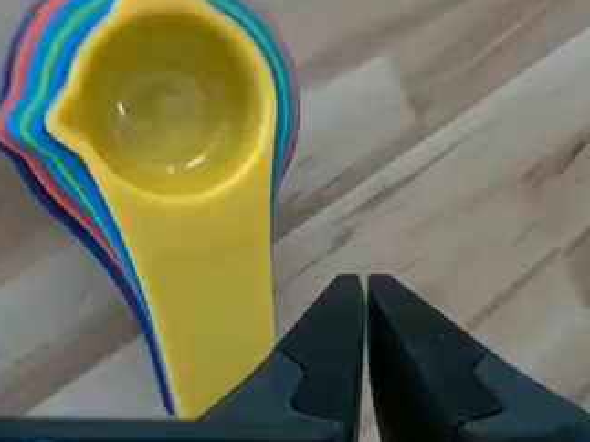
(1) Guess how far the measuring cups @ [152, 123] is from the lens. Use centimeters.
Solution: 16.4cm
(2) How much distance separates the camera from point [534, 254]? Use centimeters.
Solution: 29.9cm
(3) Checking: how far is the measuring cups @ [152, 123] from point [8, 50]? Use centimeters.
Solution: 7.9cm
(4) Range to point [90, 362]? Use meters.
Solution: 0.226m
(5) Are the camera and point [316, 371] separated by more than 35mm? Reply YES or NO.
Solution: YES
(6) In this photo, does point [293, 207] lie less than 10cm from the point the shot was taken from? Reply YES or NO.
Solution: NO
